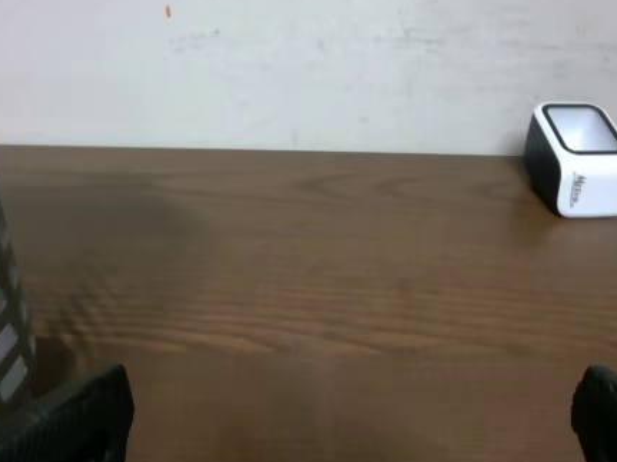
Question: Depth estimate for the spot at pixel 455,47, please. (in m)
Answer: 0.524

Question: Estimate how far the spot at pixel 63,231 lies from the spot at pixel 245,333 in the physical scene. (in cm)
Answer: 22.4

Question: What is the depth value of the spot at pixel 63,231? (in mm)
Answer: 445

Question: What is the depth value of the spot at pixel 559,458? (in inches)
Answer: 9.7

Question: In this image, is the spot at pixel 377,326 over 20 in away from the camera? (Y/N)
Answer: N

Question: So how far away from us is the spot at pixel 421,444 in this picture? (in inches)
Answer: 10.2

